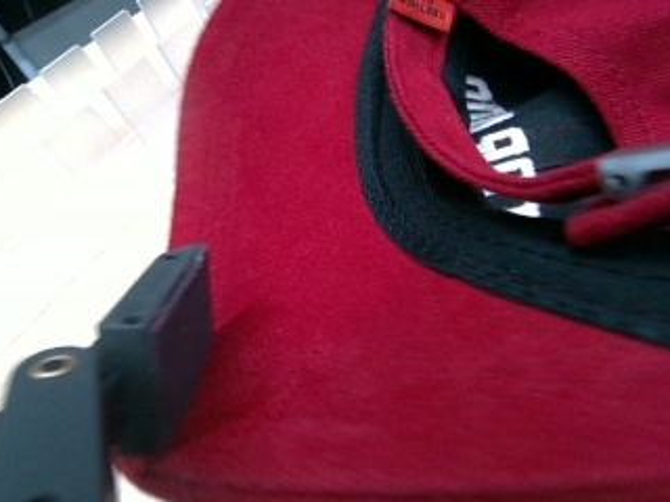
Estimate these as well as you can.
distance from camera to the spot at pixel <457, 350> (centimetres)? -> The spot at pixel <457, 350> sits about 8.7 centimetres away.
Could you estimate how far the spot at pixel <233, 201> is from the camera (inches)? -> Somewhere near 5.9 inches.
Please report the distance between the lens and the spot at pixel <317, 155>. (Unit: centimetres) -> Estimated at 16.5 centimetres.
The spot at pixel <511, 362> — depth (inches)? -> Somewhere near 3.3 inches.
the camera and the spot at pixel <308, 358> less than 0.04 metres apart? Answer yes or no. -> no
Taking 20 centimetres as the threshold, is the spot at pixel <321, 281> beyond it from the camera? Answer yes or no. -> no
